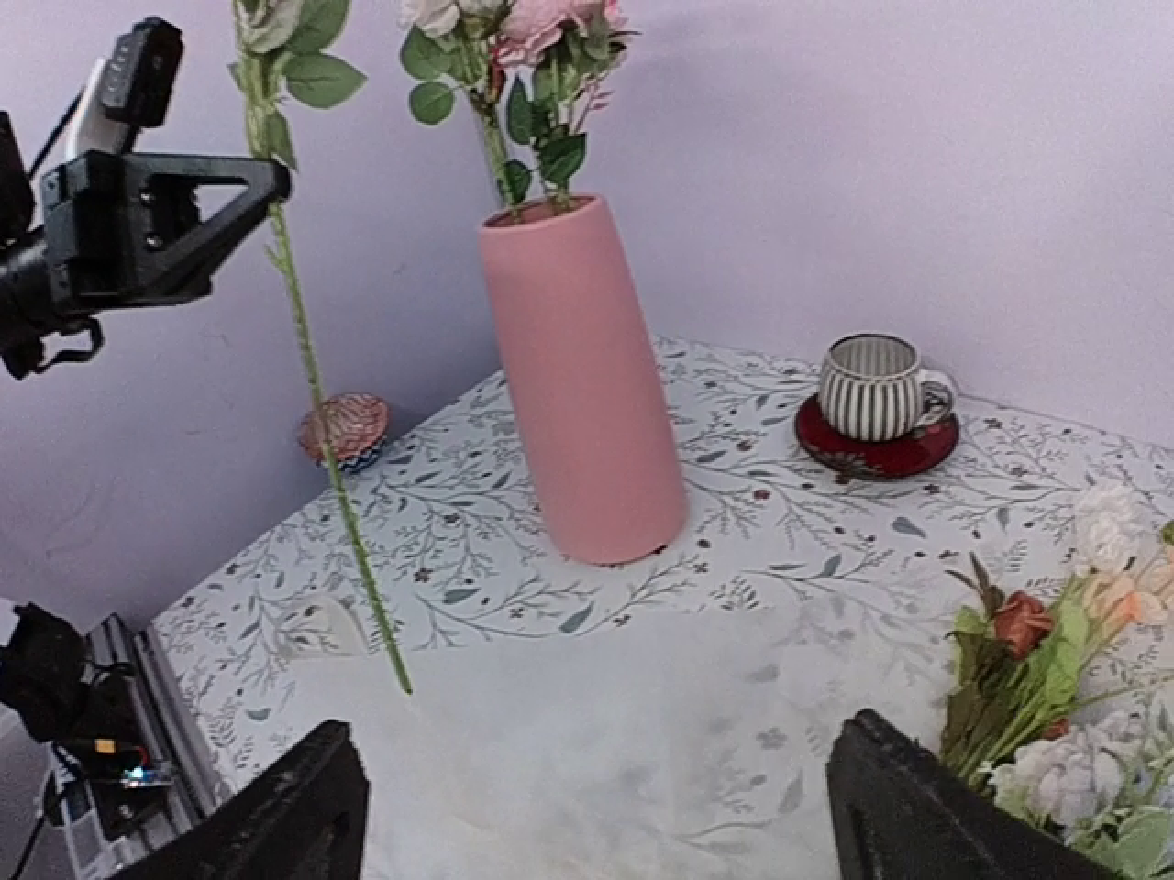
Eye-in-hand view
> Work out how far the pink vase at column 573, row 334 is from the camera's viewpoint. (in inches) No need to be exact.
I'd estimate 15 inches.
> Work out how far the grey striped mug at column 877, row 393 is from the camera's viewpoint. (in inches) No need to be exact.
I'd estimate 19 inches.
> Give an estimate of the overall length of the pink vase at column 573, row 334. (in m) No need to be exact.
Around 0.28 meters, longest side.
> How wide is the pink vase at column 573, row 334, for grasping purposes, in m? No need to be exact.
Best guess: 0.10 meters.
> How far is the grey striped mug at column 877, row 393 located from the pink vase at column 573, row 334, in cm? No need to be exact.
It comes to 27 centimeters.
